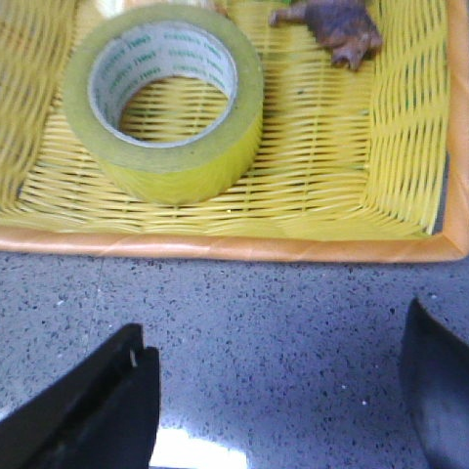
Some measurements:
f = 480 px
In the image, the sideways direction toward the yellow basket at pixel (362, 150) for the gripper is right.
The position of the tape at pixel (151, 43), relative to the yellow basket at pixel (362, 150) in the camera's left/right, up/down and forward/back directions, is 13.1 cm left, 6.1 cm up and 2.0 cm back.
